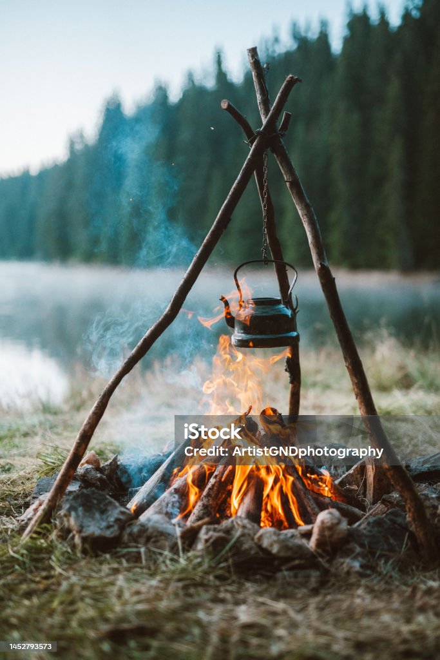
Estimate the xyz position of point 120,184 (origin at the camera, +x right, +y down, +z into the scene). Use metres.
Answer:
(-4.16, -6.05, 21.75)

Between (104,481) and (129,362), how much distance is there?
106 cm

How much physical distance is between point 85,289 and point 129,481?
22849 mm

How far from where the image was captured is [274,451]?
2797 mm

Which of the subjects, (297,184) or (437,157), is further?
(437,157)

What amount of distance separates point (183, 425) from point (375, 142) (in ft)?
52.6

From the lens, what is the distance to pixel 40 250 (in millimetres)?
22781

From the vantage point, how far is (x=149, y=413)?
6035 millimetres

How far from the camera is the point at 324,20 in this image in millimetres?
18516

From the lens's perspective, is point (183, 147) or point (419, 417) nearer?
point (419, 417)

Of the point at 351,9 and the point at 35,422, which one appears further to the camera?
the point at 351,9

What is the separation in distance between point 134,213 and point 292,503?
39.0 ft

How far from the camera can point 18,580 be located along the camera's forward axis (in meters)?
2.14

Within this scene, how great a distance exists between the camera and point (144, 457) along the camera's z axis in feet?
11.3

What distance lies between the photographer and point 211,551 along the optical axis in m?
2.19

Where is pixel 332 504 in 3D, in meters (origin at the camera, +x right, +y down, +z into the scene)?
(0.58, 0.90, 2.70)

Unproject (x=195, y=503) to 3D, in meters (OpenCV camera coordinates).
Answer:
(-0.13, 0.91, 2.73)

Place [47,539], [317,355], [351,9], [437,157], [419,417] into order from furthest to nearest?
1. [351,9]
2. [437,157]
3. [317,355]
4. [419,417]
5. [47,539]

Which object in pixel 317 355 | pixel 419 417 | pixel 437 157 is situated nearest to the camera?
pixel 419 417

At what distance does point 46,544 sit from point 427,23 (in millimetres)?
18557

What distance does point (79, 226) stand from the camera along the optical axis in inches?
832

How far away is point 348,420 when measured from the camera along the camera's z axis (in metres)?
5.29

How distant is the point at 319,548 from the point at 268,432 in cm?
76
